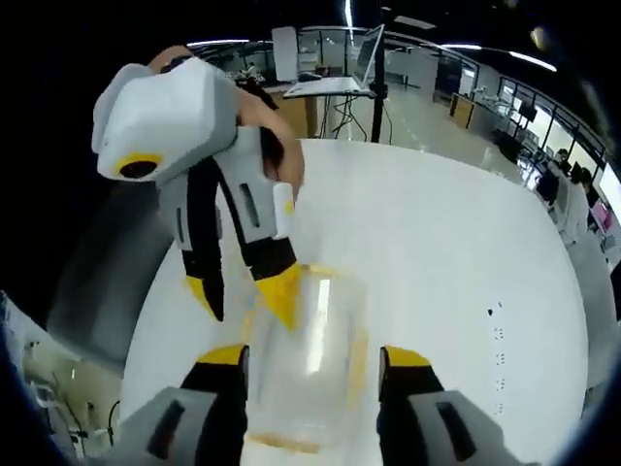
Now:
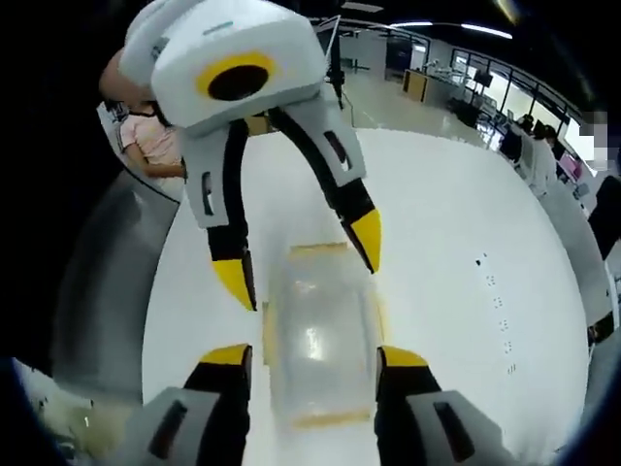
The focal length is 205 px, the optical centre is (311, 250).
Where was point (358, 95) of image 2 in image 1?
[406, 113]
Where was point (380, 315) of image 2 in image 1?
[372, 346]
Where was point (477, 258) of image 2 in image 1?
[490, 307]
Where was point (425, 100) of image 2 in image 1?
[470, 127]
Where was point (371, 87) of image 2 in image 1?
[419, 107]
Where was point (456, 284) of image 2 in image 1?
[461, 330]
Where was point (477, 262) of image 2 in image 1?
[489, 311]
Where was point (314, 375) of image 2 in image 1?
[290, 389]
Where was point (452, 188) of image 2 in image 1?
[480, 225]
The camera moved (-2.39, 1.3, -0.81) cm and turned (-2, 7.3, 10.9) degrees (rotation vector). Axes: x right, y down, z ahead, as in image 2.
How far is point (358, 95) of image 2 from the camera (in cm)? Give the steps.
Match in image 1: (406, 113)
Lens distortion: too large to triangulate
Depth by eye ≈ 315.0 cm
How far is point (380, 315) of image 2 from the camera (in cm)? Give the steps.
Match in image 1: (372, 346)
Lens distortion: too large to triangulate
Depth by eye ≈ 24.8 cm
